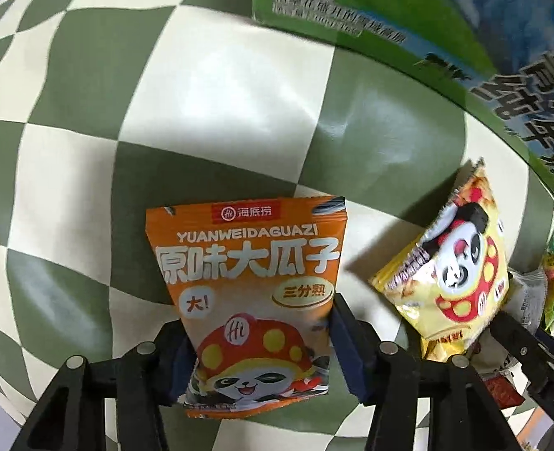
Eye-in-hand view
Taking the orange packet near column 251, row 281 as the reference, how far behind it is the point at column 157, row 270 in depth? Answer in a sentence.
The depth of the point at column 157, row 270 minus the depth of the orange packet near column 251, row 281 comes out to 0.021 metres.
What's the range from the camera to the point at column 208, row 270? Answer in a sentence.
The point at column 208, row 270 lies at roughly 0.087 metres from the camera.
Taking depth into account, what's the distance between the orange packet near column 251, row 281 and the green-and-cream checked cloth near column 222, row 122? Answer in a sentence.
The green-and-cream checked cloth near column 222, row 122 lies at a distance from the orange packet near column 251, row 281 of about 0.067 metres.
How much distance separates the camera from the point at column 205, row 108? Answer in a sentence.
The distance from the camera to the point at column 205, row 108 is 0.101 metres.
